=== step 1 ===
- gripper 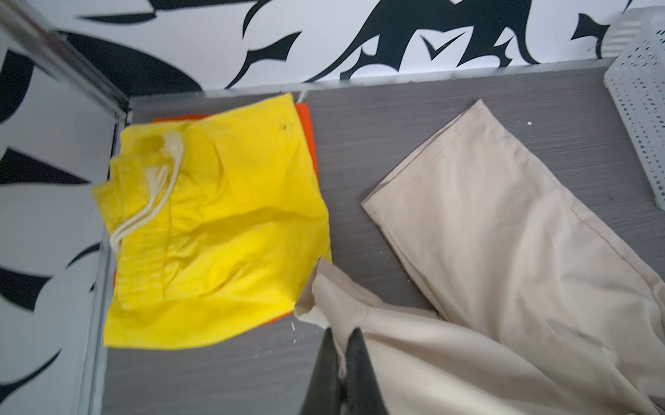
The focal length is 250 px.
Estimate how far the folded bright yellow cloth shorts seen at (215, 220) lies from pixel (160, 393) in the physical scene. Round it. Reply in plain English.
About 22 centimetres apart.
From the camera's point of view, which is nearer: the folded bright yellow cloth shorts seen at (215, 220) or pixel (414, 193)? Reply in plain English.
The folded bright yellow cloth shorts seen at (215, 220) sits closer.
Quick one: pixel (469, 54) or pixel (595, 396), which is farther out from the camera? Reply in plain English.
That's pixel (469, 54).
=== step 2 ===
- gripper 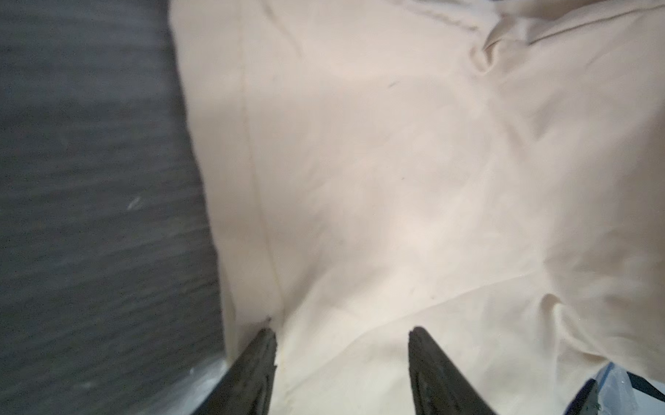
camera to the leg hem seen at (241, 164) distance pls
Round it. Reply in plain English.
About 10 centimetres from the camera.
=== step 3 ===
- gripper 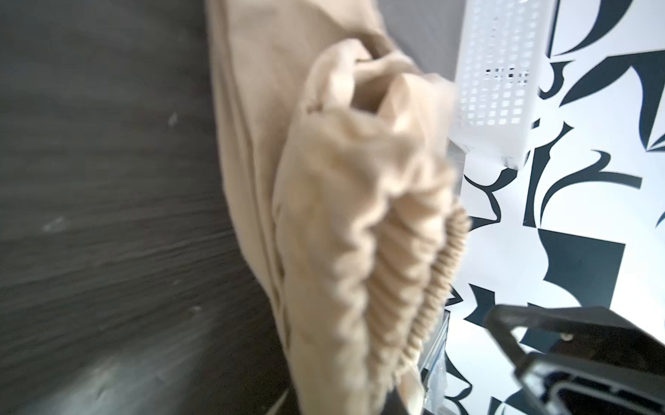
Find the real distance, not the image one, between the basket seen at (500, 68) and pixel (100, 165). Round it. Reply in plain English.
approx 41 centimetres
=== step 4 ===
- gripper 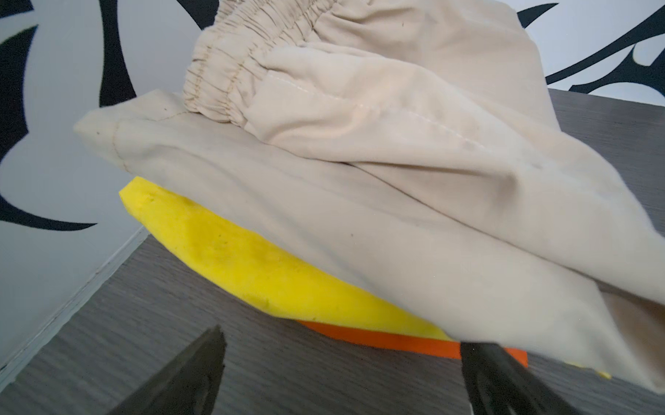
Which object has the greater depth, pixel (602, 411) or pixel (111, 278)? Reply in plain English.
Pixel (111, 278), by depth.
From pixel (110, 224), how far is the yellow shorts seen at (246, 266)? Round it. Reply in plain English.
Estimated: 20 centimetres.
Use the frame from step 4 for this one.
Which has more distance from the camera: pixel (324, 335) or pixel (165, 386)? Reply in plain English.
The more distant is pixel (324, 335).
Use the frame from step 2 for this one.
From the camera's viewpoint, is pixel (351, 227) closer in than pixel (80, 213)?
no
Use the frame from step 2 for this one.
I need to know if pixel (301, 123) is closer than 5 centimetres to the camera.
no
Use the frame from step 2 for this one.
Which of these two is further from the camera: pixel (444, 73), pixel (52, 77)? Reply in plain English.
Pixel (444, 73) is more distant.
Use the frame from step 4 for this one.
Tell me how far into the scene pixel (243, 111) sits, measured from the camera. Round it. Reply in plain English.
The depth is 14 centimetres.
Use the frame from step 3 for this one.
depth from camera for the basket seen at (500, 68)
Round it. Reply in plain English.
Close to 32 centimetres.
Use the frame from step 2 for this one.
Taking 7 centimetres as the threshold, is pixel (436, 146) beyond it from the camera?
yes
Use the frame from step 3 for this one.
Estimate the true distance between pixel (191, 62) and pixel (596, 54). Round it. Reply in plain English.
Straight line: 72 centimetres.
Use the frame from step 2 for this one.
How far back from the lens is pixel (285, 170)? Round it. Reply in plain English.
10 centimetres or so.
